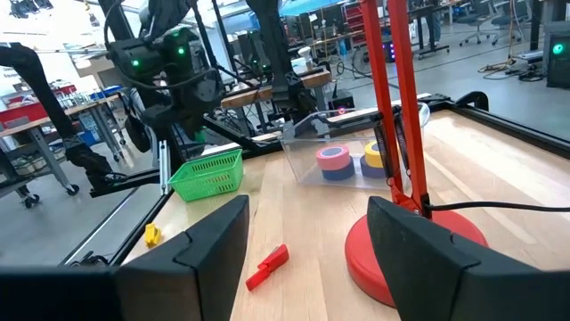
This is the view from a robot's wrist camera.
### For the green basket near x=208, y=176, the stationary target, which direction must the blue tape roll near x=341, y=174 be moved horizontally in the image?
left

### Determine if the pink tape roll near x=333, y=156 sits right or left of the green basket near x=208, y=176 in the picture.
right

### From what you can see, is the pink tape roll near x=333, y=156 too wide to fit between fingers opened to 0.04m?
yep

